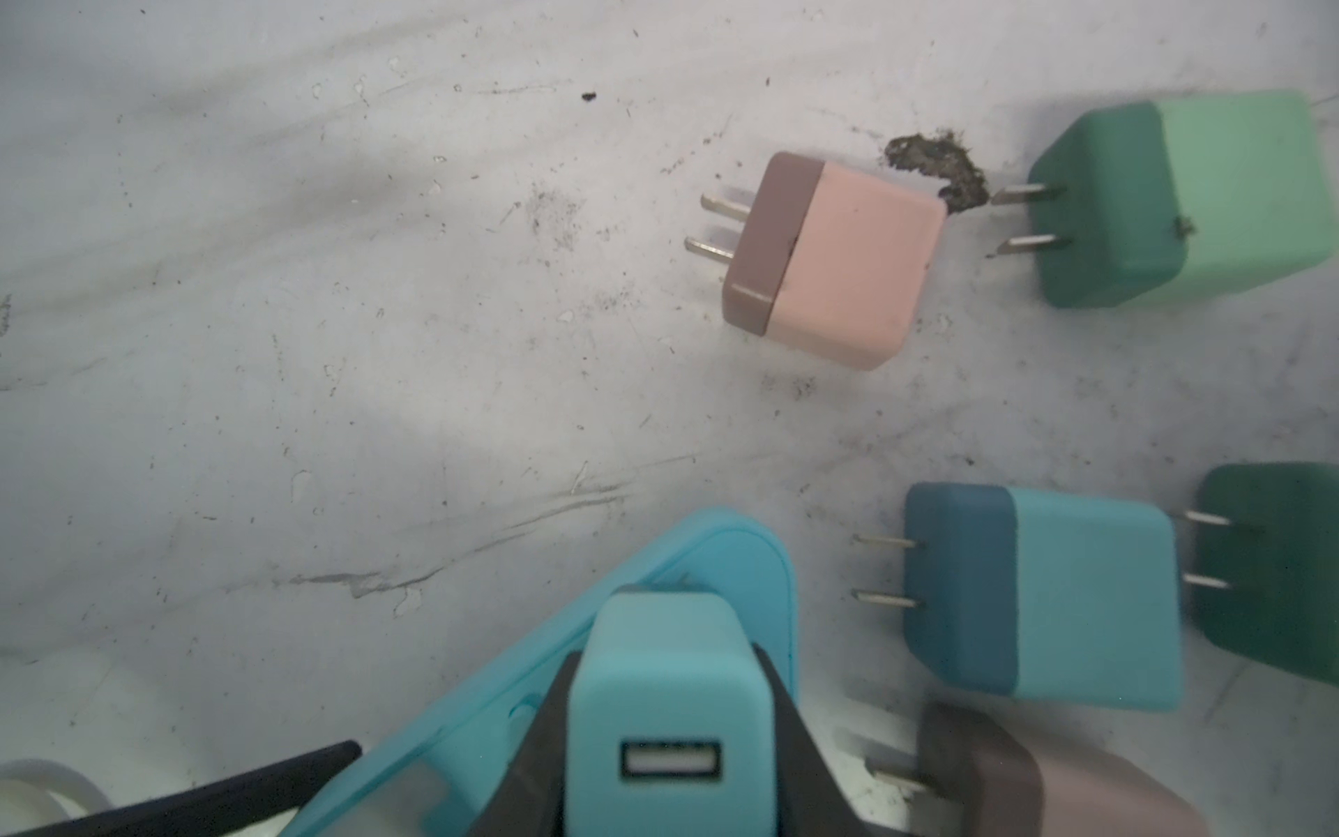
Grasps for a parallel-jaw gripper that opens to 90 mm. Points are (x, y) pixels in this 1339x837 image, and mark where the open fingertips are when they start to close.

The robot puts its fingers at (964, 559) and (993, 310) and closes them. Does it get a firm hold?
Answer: No

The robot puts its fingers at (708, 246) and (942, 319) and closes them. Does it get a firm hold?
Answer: Yes

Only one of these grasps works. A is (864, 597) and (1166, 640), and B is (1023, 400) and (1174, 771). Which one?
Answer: A

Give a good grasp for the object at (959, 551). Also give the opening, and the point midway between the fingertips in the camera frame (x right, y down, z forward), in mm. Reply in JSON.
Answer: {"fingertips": [[837, 498], [1205, 676]], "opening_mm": 88, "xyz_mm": [87, 41, 118]}

